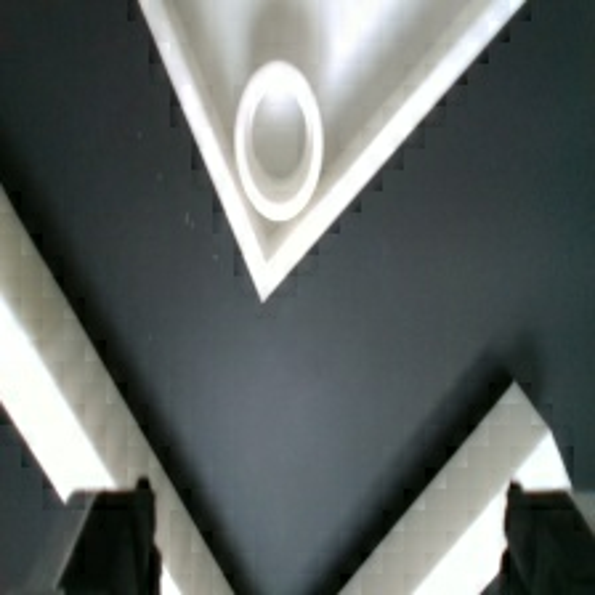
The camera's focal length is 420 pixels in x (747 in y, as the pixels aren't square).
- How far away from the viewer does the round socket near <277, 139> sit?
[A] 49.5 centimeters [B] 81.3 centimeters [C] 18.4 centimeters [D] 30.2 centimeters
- [C] 18.4 centimeters
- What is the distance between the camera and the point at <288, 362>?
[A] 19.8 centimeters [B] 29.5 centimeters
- [A] 19.8 centimeters
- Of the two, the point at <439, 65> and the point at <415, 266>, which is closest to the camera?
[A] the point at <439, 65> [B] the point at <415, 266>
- [A] the point at <439, 65>
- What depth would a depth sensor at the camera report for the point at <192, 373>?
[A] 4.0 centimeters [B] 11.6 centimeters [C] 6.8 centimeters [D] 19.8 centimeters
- [D] 19.8 centimeters
